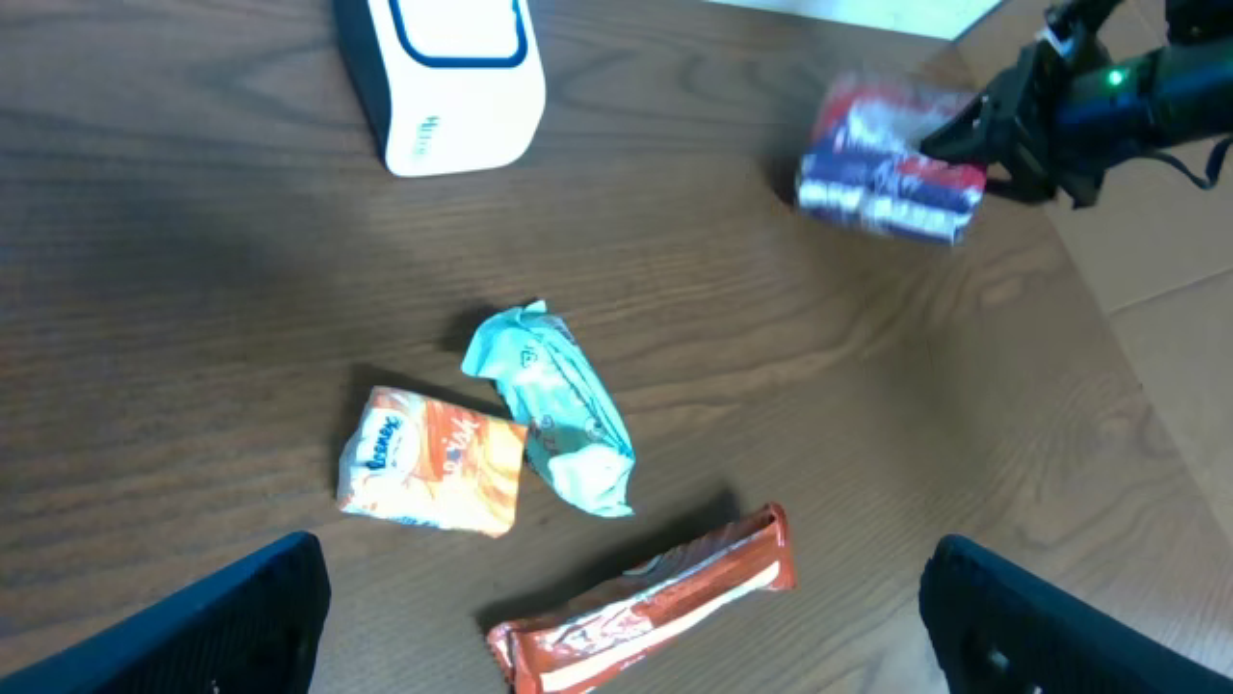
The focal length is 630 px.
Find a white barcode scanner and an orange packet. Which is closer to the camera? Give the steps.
White barcode scanner: pixel (438, 54), depth: about 30.8 cm
Orange packet: pixel (430, 465), depth: about 26.9 cm
Compare the depths: 26.9 < 30.8
Closer: orange packet
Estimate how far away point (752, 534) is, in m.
0.34
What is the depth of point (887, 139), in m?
0.46
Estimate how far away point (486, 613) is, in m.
0.29
